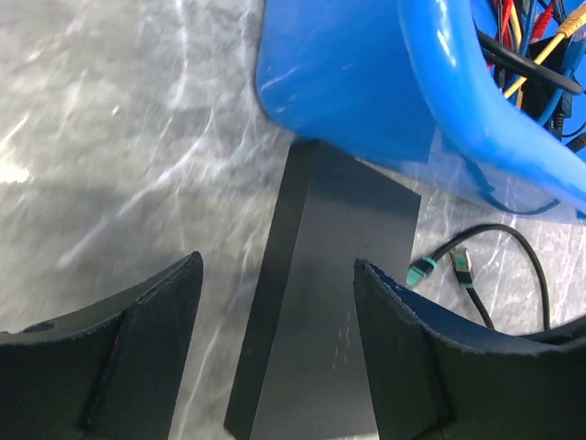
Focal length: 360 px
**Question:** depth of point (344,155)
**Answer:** Around 20 cm.

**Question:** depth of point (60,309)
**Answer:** Around 14 cm.

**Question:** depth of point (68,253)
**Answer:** Around 14 cm.

